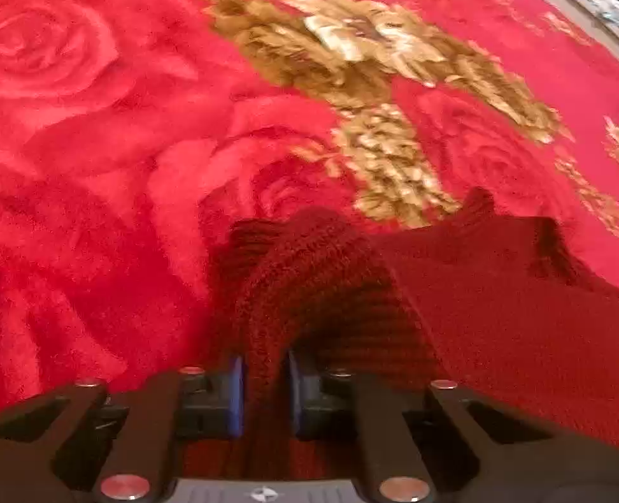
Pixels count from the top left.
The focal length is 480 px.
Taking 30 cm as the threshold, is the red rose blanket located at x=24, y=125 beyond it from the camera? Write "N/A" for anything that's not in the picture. No.
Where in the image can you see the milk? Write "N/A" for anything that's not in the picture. N/A
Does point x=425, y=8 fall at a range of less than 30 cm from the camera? No.
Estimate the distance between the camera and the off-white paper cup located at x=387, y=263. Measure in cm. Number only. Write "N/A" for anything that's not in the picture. N/A
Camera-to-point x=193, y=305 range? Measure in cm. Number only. 22.1
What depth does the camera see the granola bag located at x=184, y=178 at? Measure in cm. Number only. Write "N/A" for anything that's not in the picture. N/A
